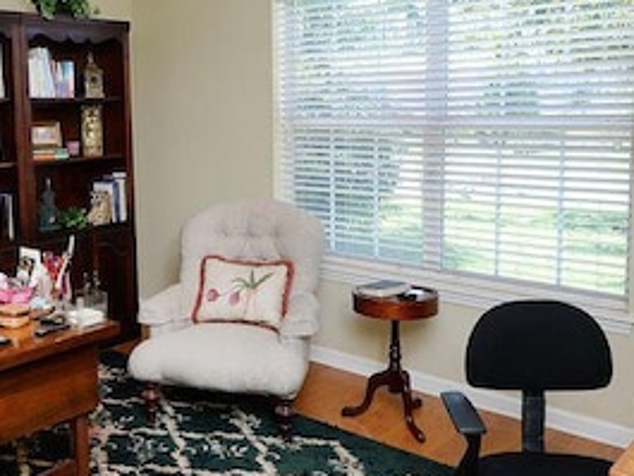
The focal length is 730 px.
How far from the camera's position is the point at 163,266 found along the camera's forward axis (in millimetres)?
4763

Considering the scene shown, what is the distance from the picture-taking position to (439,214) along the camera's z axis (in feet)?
12.5

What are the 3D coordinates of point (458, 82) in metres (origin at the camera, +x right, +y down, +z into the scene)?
(0.65, -0.75, 3.62)

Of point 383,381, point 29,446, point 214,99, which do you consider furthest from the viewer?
point 214,99

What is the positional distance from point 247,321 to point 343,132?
1155 millimetres

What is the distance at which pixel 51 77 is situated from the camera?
3972mm

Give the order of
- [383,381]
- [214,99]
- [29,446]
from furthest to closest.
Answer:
[214,99] → [383,381] → [29,446]

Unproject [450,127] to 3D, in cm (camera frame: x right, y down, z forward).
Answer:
(62, -54, 368)

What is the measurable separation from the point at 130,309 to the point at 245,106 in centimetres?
147

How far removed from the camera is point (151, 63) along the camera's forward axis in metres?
4.56

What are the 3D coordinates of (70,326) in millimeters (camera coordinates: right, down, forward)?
(-833, 299, 2398)

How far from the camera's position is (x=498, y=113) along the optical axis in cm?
354

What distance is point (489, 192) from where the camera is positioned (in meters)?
3.64

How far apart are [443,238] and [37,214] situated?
2.16 meters

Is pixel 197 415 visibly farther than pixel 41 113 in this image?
No

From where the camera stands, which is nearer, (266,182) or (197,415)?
(197,415)

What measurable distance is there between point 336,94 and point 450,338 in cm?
138

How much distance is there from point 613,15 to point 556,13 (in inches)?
9.0

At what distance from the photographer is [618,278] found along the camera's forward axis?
338 cm

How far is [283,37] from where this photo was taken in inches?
161

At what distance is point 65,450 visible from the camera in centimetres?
305

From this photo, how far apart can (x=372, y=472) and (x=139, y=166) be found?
259 centimetres

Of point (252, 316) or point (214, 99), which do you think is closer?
point (252, 316)
